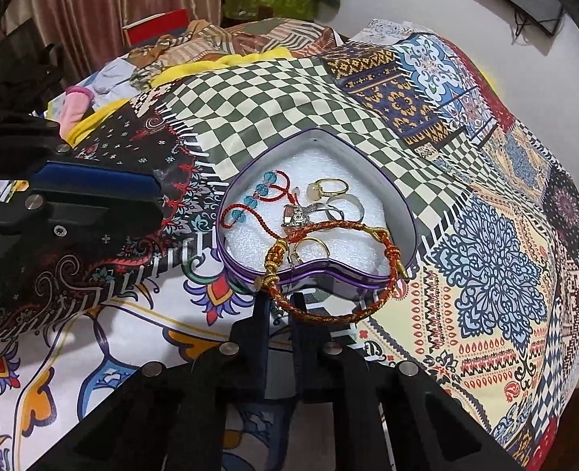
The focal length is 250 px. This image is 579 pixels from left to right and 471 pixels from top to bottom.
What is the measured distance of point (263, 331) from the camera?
0.290ft

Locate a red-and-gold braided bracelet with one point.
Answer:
(323, 316)

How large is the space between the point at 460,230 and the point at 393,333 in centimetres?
9.4

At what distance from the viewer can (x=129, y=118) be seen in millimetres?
211

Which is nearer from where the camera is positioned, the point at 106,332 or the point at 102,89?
the point at 106,332

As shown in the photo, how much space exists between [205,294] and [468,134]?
1.329 ft

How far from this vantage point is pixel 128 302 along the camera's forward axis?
0.104m

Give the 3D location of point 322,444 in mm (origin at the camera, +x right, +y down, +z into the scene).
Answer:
(14, 77, 67)

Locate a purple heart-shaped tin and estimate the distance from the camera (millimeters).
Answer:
(403, 212), 123 millimeters

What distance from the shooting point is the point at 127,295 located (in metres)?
0.108

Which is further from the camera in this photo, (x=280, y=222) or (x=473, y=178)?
(x=473, y=178)

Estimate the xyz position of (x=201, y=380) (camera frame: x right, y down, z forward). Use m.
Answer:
(-0.026, 0.043, 0.061)

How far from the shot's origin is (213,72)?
0.675ft

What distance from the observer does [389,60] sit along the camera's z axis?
25.9 cm

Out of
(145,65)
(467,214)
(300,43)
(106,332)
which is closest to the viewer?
(106,332)

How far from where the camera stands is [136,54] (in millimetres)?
503

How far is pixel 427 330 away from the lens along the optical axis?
0.118m

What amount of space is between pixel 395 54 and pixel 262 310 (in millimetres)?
369

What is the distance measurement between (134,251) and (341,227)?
118 millimetres
